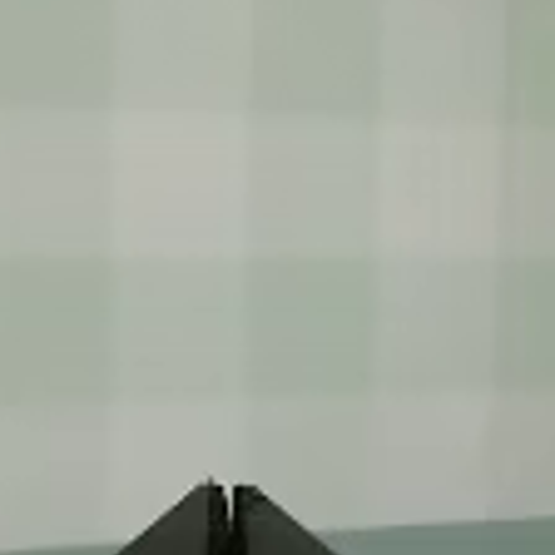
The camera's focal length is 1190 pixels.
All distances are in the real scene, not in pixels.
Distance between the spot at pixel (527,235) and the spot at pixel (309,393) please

about 0.084 m

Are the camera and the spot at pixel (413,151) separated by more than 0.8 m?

no

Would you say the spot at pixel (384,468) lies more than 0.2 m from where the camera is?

yes

